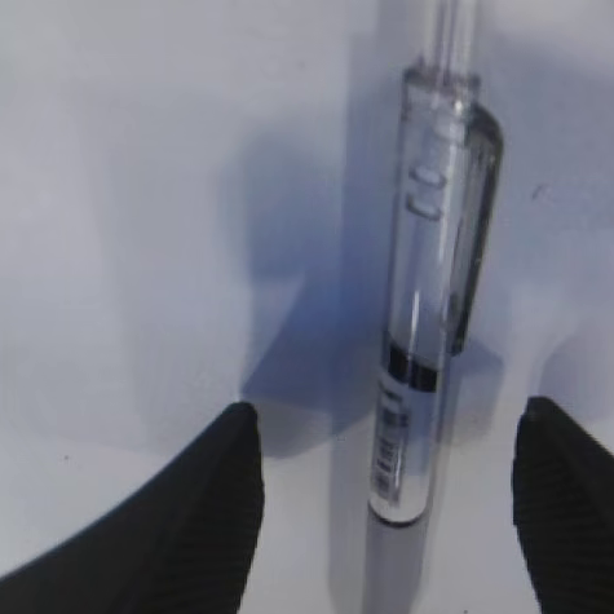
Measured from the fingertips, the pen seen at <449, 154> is 2 in away.
